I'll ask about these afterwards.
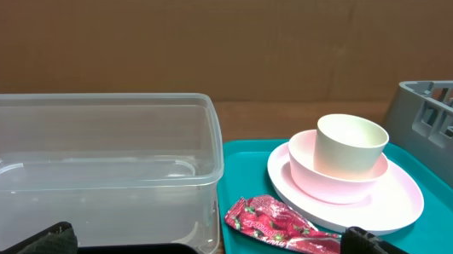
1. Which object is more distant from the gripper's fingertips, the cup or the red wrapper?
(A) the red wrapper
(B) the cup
(B) the cup
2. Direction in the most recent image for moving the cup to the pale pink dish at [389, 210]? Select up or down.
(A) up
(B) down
(B) down
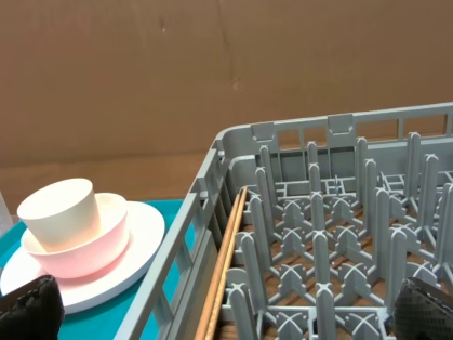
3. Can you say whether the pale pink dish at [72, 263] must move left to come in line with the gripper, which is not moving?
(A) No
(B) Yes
(A) No
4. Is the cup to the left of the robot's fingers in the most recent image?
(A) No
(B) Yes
(B) Yes
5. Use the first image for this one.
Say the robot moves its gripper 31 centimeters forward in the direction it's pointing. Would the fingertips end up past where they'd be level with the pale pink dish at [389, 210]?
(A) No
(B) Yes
(B) Yes
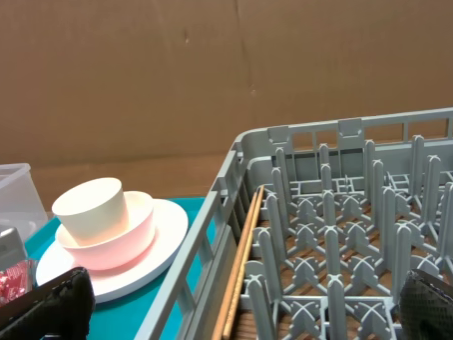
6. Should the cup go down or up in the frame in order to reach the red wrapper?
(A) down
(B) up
(A) down
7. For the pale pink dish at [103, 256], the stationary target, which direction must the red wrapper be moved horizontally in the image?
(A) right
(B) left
(A) right
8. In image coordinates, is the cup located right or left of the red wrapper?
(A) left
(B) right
(B) right
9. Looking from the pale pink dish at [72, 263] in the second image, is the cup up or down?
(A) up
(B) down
(A) up
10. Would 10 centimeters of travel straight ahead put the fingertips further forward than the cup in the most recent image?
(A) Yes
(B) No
(B) No
